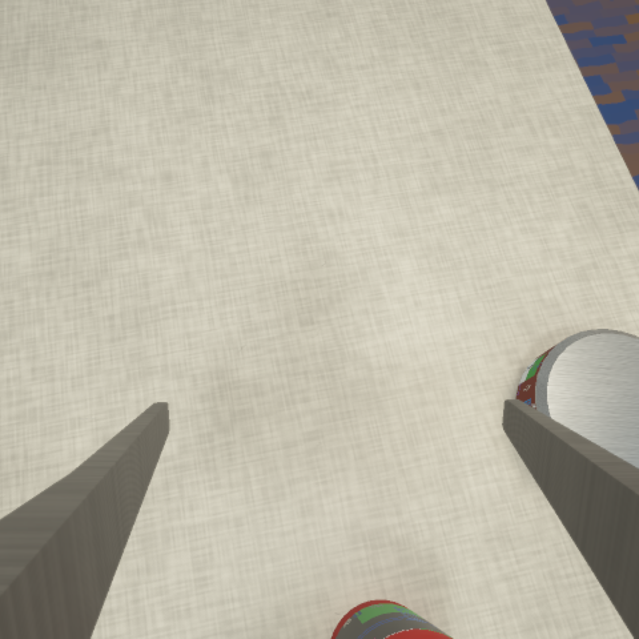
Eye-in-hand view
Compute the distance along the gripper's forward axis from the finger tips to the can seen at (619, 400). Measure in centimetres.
12.3 centimetres

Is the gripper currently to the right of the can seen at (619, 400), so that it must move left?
No

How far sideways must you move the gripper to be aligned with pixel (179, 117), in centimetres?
Left: 9.1 centimetres

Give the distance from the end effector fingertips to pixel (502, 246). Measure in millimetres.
244 millimetres

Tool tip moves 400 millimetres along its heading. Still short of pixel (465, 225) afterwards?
No

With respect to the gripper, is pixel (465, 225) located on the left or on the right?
Right

